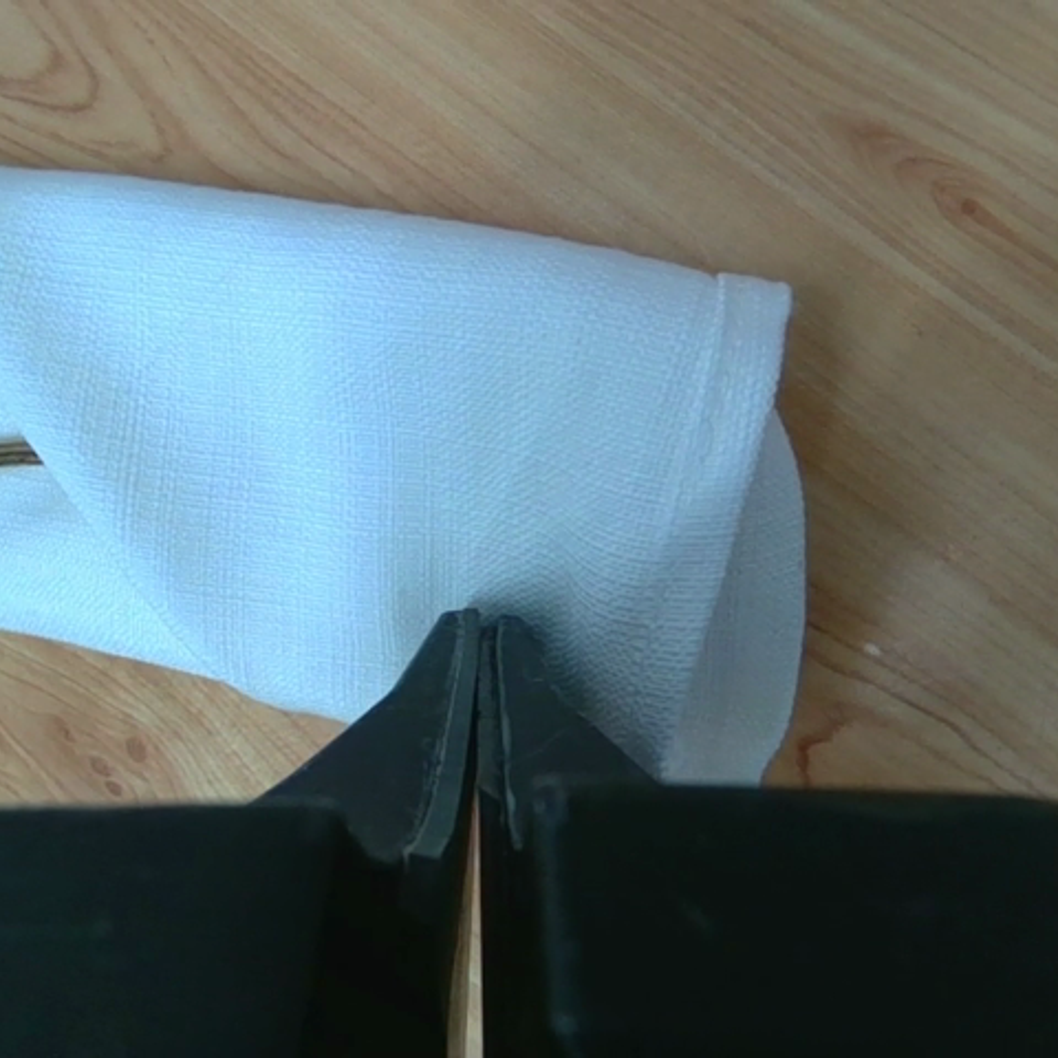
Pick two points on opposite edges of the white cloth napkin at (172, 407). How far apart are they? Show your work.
True size: about 8.5 cm
Edges: (129, 656), (211, 191)
Size in pixels = sqrt((211 - 129)^2 + (656 - 191)^2) = 472 px
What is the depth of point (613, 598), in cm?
13.2
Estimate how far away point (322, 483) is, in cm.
14.9
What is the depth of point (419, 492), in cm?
14.4
